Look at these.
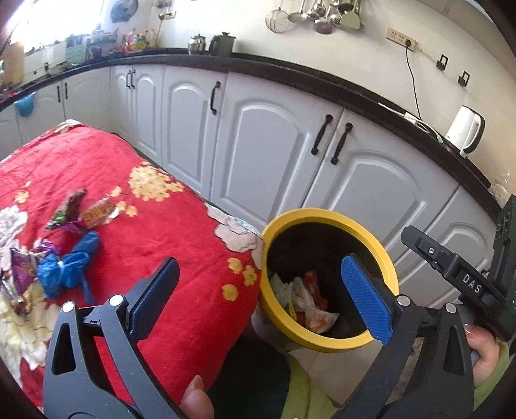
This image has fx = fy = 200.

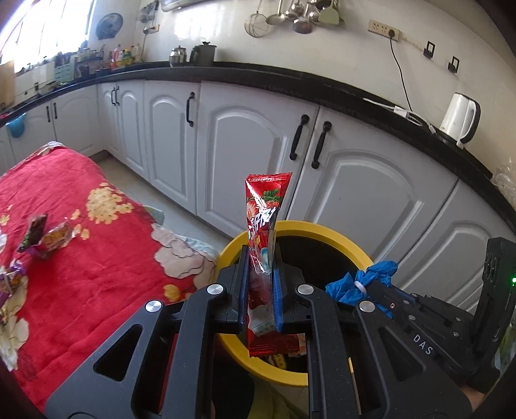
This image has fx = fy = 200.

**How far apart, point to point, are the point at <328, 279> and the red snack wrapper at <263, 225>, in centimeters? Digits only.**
32.9

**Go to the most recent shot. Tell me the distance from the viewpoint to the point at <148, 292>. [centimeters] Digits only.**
15.5

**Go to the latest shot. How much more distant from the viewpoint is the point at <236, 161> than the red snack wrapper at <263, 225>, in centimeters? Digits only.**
52.2

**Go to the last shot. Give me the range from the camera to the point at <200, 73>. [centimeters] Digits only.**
50.0

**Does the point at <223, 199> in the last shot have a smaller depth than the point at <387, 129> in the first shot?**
no

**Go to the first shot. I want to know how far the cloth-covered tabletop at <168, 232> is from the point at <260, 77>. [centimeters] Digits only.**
52.1

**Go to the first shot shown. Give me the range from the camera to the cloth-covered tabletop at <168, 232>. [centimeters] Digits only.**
20.7

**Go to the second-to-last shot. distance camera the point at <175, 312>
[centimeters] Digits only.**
14.8

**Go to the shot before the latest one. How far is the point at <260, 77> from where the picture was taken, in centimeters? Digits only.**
50.6

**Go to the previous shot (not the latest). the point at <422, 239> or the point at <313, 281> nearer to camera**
point at <422, 239>

